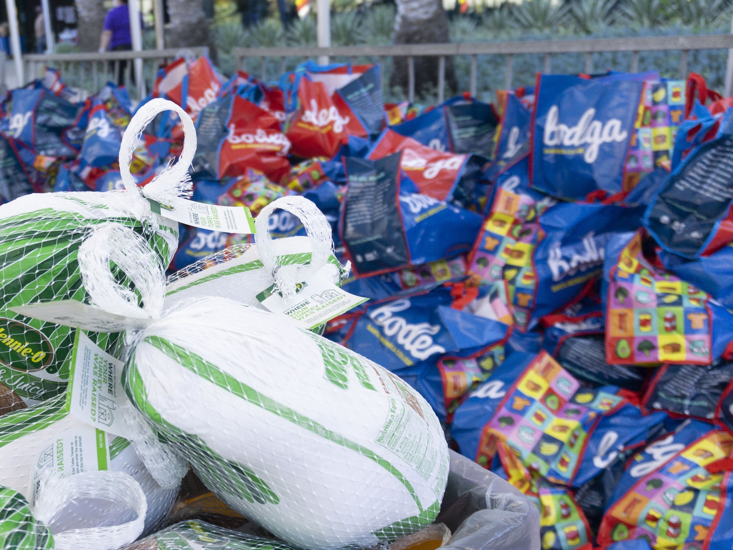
Euclidean the white plastic bag at column 276, row 414–the white plastic netting handle loop at column 91, row 511: 21.8 cm.
camera depth of the white plastic bag at column 276, row 414: 83.4 cm.
the white plastic netting handle loop at column 91, row 511 z distance from camera: 89.0 cm.
lens-to-pixel column 245, row 467 distance: 85.1 cm.
camera-to-pixel column 268, row 489 distance: 86.4 cm.
